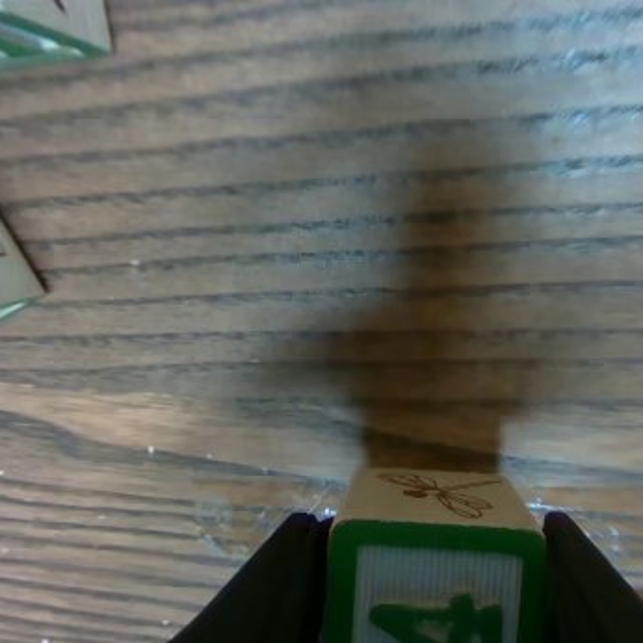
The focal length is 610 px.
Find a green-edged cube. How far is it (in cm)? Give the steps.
Location: (437, 549)
Opposite edges: (329, 568), (543, 568)
Span in the image = 543 - 329 = 214 px
True span ~ 2.7 cm
Depth = focal length * true span / span in the image = 610 * 2.7 / 214 = 7.7 cm
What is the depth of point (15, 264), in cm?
11.2
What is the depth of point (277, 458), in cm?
12.4
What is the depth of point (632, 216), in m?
0.11
